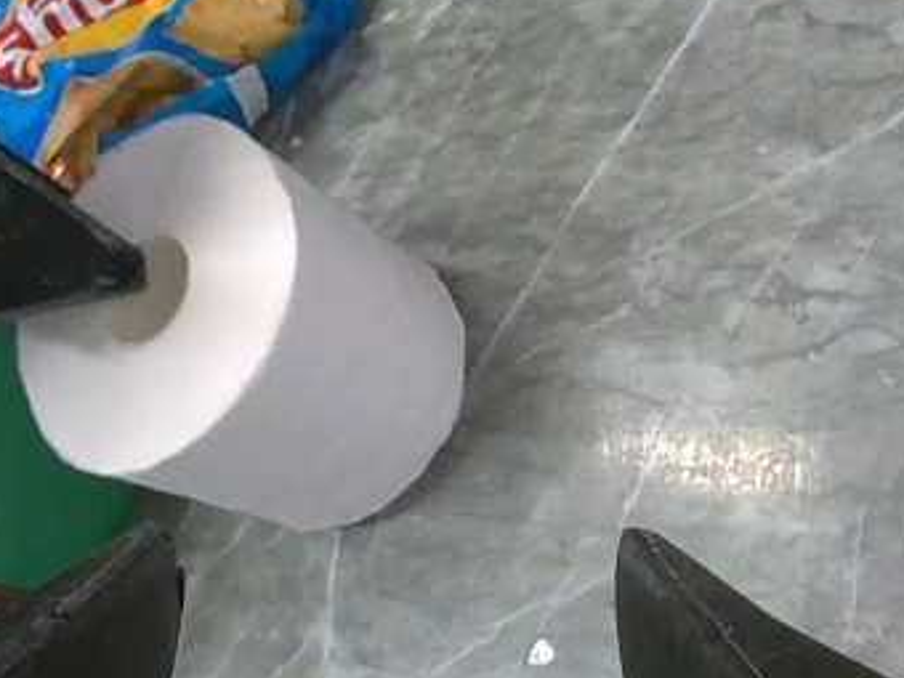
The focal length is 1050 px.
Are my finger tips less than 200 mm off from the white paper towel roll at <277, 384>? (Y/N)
Y
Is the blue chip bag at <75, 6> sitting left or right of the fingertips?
Left
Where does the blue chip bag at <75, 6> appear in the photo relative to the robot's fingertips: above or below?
Above
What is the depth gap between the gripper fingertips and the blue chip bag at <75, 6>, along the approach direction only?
353 mm
